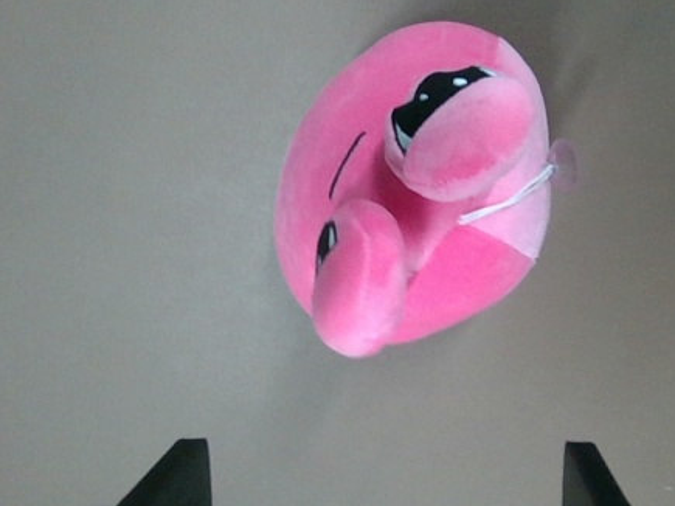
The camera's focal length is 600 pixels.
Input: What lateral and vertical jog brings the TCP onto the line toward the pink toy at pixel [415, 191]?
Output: right 0.6cm and up 7.9cm
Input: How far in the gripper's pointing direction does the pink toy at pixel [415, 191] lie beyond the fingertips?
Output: 6.6cm
